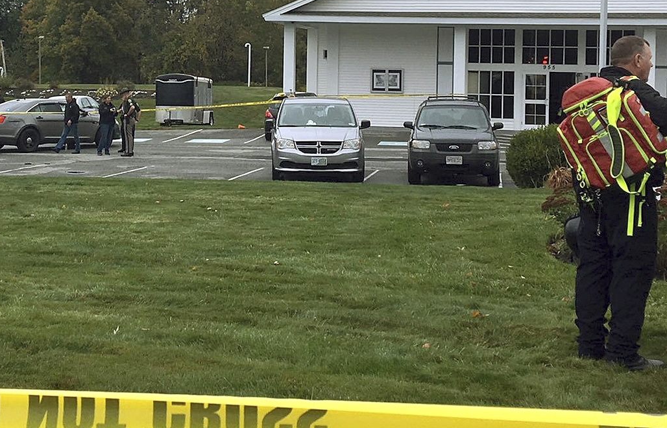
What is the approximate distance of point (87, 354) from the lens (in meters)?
6.64

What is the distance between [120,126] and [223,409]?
1019 inches

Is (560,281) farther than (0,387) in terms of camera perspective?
Yes

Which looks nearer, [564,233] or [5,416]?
[5,416]

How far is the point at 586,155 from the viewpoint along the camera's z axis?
258 inches

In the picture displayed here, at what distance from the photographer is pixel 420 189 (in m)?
17.6

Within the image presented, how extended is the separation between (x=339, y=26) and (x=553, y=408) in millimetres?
37278

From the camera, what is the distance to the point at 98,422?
358 centimetres

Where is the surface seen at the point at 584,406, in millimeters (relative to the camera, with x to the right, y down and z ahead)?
(1272, 979, 5926)

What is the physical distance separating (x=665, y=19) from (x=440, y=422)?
38667mm

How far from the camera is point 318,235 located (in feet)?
40.1

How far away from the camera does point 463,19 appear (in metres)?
40.3

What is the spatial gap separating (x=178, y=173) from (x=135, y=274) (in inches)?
508

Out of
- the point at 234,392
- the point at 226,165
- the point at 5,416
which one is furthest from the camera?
the point at 226,165

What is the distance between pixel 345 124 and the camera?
69.5 ft

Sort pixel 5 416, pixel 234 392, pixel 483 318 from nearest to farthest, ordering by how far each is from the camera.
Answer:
1. pixel 5 416
2. pixel 234 392
3. pixel 483 318

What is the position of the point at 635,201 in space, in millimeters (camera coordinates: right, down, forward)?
(1677, -73, 6481)

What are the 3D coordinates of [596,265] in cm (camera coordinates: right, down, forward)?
(153, 30, 679)

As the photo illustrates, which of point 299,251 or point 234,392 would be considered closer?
point 234,392

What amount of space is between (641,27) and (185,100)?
1839cm

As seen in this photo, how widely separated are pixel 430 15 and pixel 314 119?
2064 centimetres

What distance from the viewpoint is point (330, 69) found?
42.6 metres

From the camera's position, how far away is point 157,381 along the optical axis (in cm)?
601
